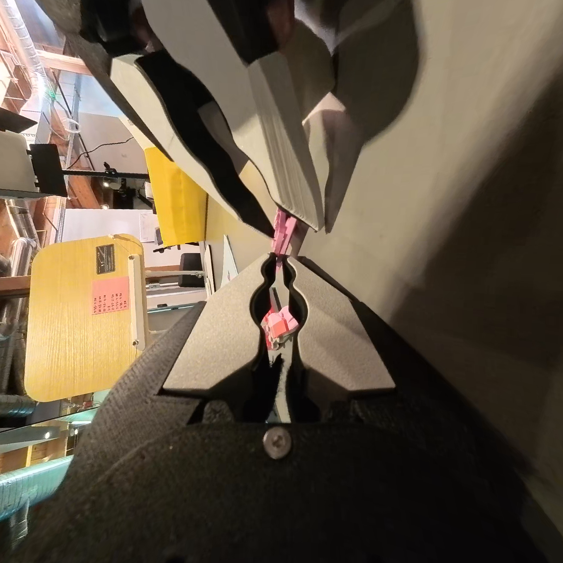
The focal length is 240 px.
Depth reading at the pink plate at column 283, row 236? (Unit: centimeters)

Around 13 centimeters.

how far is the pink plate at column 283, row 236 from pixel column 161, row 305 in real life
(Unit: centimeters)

Roughly 450 centimeters in a straight line.

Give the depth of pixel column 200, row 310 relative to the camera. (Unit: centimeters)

9 centimeters from the camera.

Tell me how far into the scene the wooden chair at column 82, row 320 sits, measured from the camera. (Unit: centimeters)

51 centimeters, roughly.

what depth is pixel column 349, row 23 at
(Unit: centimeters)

Maybe 9 centimeters.

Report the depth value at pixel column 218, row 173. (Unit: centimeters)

I'd say 12 centimeters.

